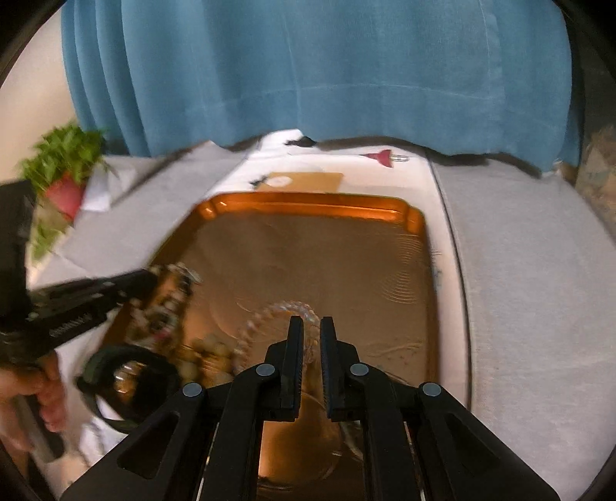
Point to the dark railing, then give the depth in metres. I can't tell, because I don't see any dark railing.
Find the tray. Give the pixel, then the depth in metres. (308, 202), 0.241 metres
